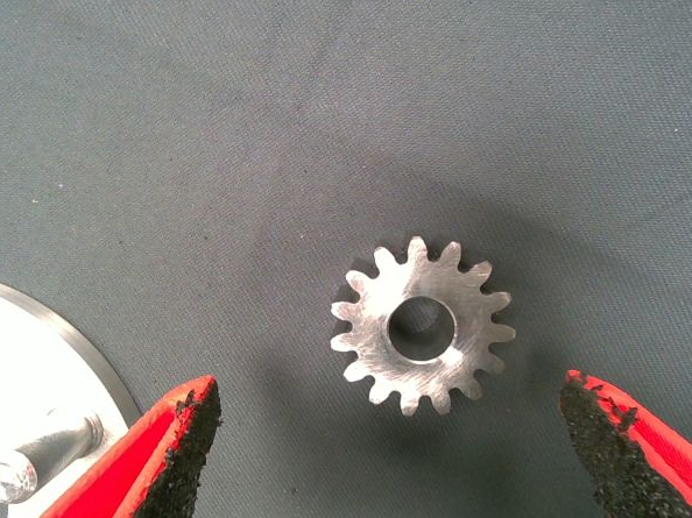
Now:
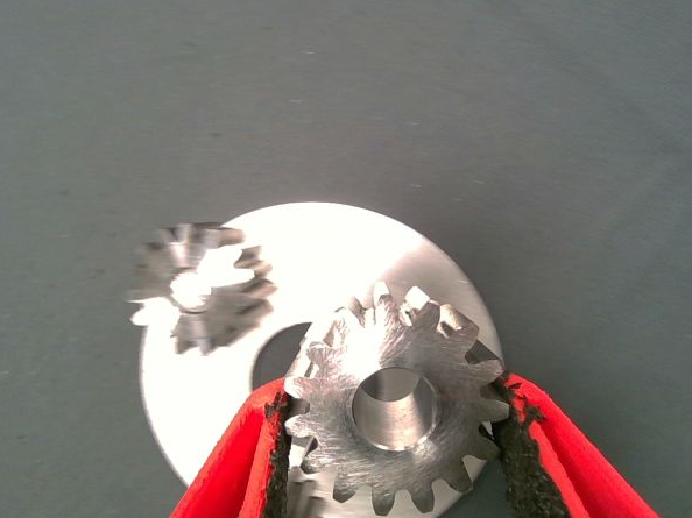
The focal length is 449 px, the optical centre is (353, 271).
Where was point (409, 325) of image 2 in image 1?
moved
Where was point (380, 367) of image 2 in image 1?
moved
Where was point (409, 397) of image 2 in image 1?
moved
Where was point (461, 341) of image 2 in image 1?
moved
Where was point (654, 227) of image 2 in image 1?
[278, 210]
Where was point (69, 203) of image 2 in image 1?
out of view
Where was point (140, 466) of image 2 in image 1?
out of view
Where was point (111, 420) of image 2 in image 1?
out of view
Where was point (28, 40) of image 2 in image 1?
out of view
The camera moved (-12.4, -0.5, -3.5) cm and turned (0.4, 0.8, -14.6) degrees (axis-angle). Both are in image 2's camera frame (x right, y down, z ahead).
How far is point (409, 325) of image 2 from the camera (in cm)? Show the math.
Match in image 1: it moved, so can't triangulate
Depth: about 8.2 cm
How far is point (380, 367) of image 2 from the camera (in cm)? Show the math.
Match in image 1: it moved, so can't triangulate
Depth: about 8.1 cm
